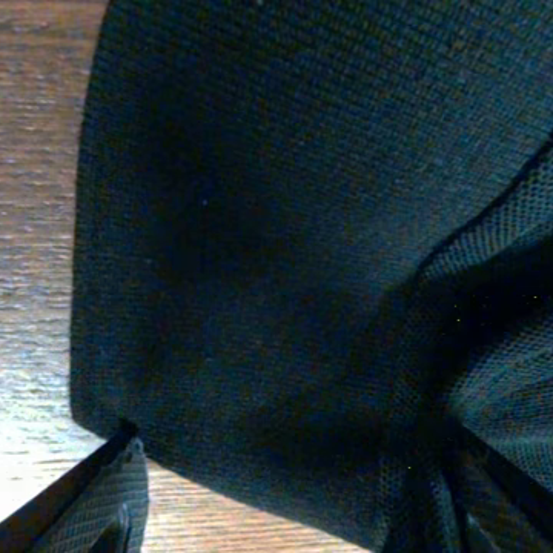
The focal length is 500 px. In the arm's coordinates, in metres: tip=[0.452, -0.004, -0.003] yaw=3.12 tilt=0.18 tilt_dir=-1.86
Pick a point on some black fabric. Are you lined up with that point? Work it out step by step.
Black fabric: at (433, 215)
Going straight down, the gripper lands at: (291, 441)
Offset right in the picture: about 0.024 m
Offset up in the picture: about 0.046 m
Picture right, in the arm's axes = (cos(yaw), sin(yaw)) = (cos(3.12), sin(3.12)) = (-1.000, 0.022)
Picture up, in the arm's axes = (-sin(yaw), cos(yaw)) = (-0.022, -1.000)
Move = offset right * picture right + offset up * picture up = 0.024 * (-1.000, 0.022) + 0.046 * (-0.022, -1.000) = (-0.025, -0.045) m
Target = tip + move = (0.452, -0.004) + (-0.025, -0.045) = (0.427, -0.049) m
Length of the move = sqrt((-0.025)^2 + (-0.045)^2) = 0.051 m
Lined up (within 0.02 m)? 0.051 >= 0.02, so no
